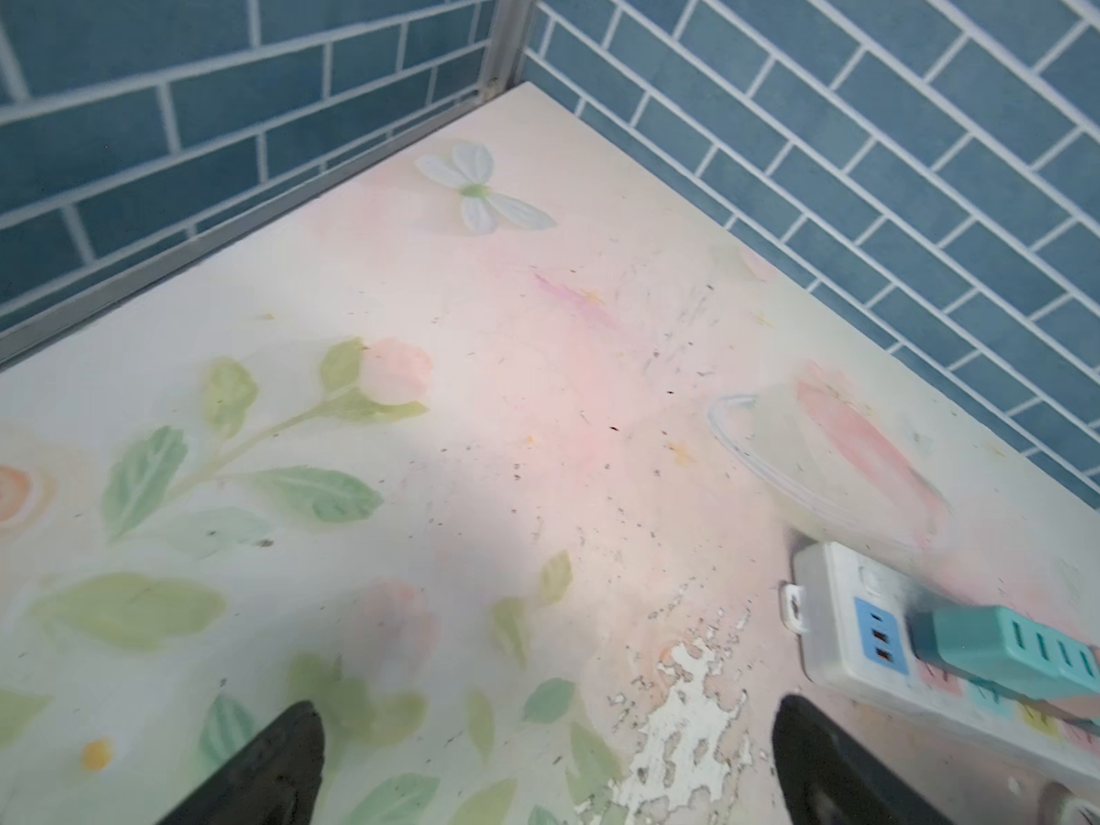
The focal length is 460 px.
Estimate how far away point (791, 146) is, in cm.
49.7
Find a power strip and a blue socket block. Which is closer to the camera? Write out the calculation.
Power strip: pixel (848, 603), depth: about 27.7 cm
Blue socket block: pixel (982, 643), depth: about 24.6 cm
Compare the depths: 24.6 < 27.7
Closer to the camera: blue socket block
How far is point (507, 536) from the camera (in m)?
0.248
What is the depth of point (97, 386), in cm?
20.7
